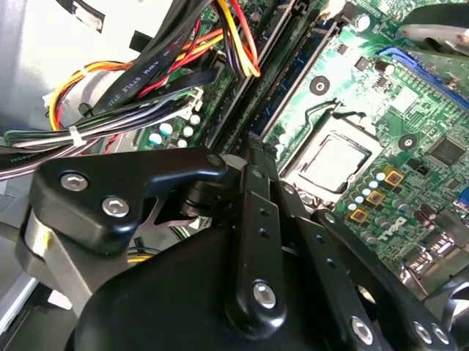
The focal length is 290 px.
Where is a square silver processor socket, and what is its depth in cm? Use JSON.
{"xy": [339, 150], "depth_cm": 18.8}
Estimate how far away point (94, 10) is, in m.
0.110
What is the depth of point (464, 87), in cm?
14.1
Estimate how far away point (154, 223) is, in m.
0.100
